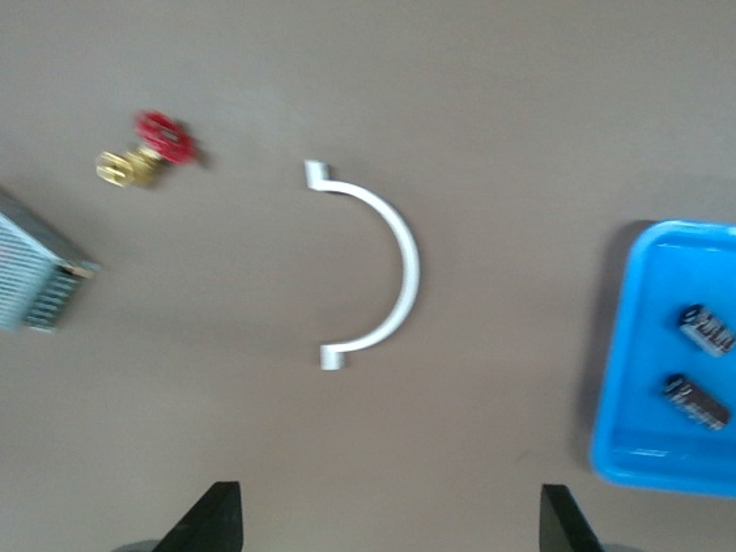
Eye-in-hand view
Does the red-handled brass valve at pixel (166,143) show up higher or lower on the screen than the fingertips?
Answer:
Higher
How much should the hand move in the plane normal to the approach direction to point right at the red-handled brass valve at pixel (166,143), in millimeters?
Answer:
Left by 214 mm, up by 191 mm
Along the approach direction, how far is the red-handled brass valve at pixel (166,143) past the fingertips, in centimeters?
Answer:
29.3 cm
